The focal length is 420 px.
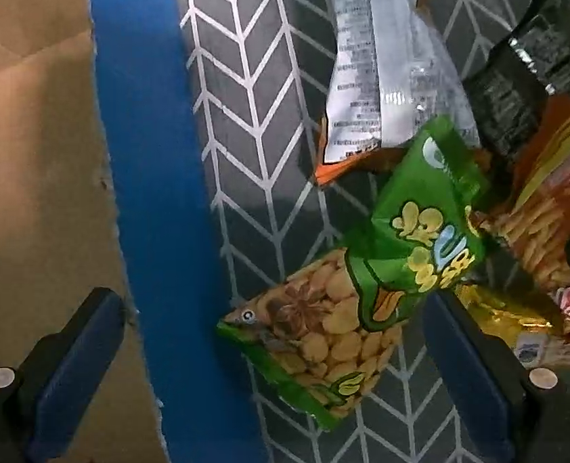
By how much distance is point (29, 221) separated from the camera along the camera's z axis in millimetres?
242

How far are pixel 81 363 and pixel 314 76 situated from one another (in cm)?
18.6

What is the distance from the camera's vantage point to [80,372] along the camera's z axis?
0.085m

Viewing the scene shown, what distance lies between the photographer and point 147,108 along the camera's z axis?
0.153 metres

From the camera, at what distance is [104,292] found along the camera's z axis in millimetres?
105

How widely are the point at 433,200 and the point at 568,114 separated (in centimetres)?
6.9

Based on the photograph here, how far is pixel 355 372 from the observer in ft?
0.551

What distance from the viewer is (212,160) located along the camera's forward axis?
0.742 feet

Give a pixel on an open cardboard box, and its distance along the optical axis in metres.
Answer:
[23,155], 0.241 metres

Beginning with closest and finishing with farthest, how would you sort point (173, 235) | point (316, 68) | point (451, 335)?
point (451, 335)
point (173, 235)
point (316, 68)

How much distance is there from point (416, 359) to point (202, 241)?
13.0 cm

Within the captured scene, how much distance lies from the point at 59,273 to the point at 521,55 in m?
0.287

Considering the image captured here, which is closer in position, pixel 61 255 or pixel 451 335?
pixel 451 335

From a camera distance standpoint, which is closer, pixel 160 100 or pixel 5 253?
pixel 160 100

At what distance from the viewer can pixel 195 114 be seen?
227 mm

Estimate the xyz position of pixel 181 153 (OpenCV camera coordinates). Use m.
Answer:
(-0.049, -0.036, 0.188)

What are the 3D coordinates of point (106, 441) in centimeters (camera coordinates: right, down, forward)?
(-11.6, 14.4, 23.5)

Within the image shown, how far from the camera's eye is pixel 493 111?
176mm
